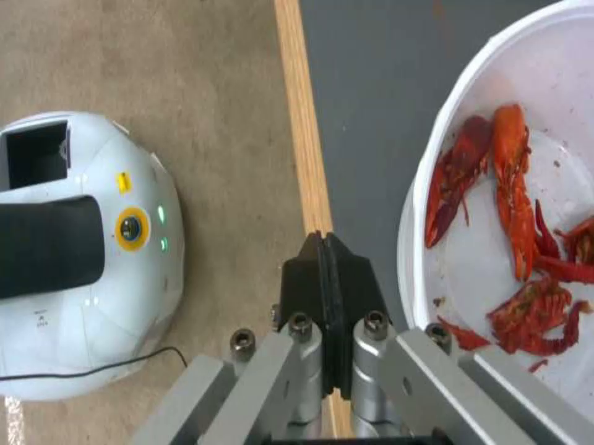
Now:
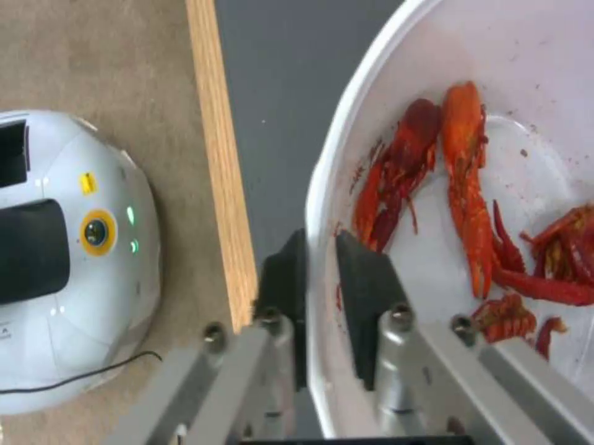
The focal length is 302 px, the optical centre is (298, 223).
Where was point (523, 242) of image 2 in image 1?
[557, 237]
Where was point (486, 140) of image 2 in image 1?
[529, 151]
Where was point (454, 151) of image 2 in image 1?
[504, 158]
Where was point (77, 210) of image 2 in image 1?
[113, 207]
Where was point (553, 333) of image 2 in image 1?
[581, 313]
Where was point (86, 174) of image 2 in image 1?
[122, 173]
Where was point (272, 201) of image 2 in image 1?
[349, 194]
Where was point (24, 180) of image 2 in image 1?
[64, 176]
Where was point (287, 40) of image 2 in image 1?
[362, 63]
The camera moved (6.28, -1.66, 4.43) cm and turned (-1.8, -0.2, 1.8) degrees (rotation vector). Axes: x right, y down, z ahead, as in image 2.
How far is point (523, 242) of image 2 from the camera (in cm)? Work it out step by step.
Same point in image 1: (557, 237)
Lens distortion: small
Corrected for the turn = (557, 237) rotated by (1.8, 0.2, -1.8) degrees = (559, 219)
Shift in x = 559 - 523 = 36 px
Pixels from centre = 559 - 298 = 261 px
Depth = (focal length * move right - pixels from centre * move ahead) / shift = (302 * 6.28 - 261 * 4.43) / 36 = (1896.56 - 1156.23) / 36 = 740.33 / 36 = 20.6 cm
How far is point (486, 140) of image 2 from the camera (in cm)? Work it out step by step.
Same point in image 1: (529, 151)
Lens distortion: small, but non-square pixels can throw off triangulation
Depth by eye: about 19.1 cm
